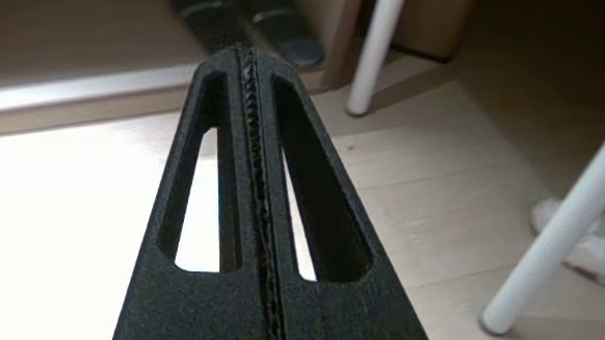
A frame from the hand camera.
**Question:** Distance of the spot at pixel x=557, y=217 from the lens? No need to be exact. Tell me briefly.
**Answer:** 876 millimeters or so.

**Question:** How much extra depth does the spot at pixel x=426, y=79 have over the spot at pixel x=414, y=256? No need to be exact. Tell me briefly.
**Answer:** Around 286 millimeters deeper.

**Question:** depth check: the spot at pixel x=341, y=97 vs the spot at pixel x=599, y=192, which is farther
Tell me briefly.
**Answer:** I think the spot at pixel x=341, y=97.

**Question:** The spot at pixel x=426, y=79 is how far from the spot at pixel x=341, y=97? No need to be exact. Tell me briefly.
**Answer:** Approximately 191 millimeters.

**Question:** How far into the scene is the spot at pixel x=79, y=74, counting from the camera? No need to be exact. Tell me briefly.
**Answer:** 1172 millimeters, roughly.

